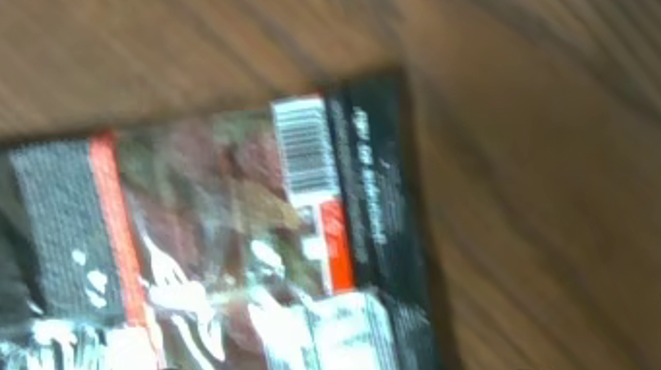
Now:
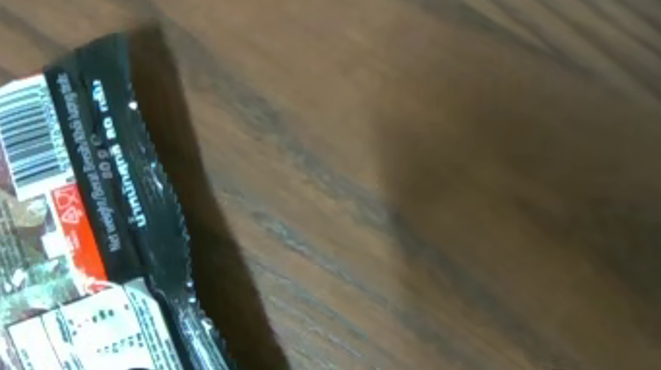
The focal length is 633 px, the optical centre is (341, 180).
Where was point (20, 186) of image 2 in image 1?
[293, 194]
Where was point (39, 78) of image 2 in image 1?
[318, 101]
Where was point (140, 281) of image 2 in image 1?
[375, 290]
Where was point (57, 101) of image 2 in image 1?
[331, 125]
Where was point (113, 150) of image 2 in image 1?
[366, 174]
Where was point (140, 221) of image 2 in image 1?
[380, 239]
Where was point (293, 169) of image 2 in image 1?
[497, 213]
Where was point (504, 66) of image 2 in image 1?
out of view
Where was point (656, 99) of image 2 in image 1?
out of view
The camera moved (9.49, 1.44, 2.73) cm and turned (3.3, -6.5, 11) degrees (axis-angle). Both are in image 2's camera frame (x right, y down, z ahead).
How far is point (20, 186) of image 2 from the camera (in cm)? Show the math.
Same point in image 1: (293, 194)
Lens distortion: small
Corrected for the turn = (293, 194) rotated by (-3.3, 6.5, -11) degrees = (372, 232)
Disparity in x = 372 - 20 = 352 px
Pixels from centre = 372 - 341 = 31 px
Depth = (focal length · move right - pixels from centre · move ahead) / disparity = (633 · 9.49 - 31 · 2.73) / 352 = (6007.17 - 84.63) / 352 = 5922.54 / 352 = 16.8 cm
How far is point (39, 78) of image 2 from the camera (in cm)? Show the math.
Same point in image 1: (318, 101)
Lens distortion: small
Corrected for the turn = (318, 101) rotated by (-3.3, 6.5, -11) degrees = (378, 136)
Disparity in x = 378 - 39 = 339 px
Pixels from centre = 378 - 341 = 37 px
Depth = (focal length · move right - pixels from centre · move ahead) / disparity = (633 · 9.49 - 37 · 2.73) / 339 = (6007.17 - 101.01) / 339 = 5906.16 / 339 = 17.4 cm
